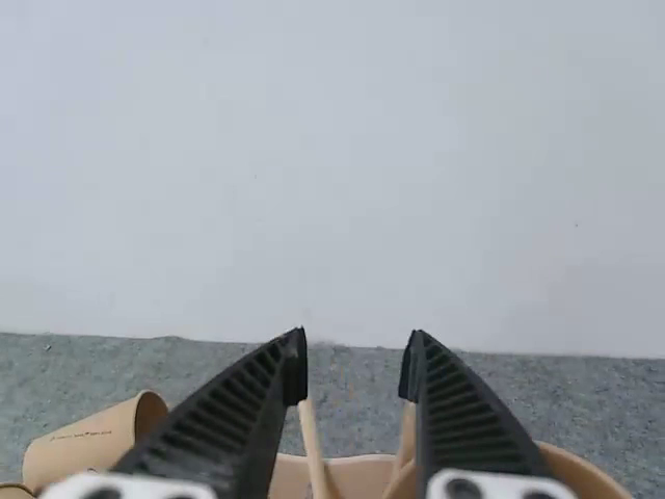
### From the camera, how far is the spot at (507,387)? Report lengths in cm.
39.3

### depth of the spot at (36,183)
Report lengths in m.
0.429

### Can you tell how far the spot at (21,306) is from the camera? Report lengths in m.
0.530

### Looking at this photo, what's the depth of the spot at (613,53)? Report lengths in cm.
31.0

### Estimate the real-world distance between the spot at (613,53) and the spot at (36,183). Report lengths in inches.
18.8

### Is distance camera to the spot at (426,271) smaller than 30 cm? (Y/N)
N.

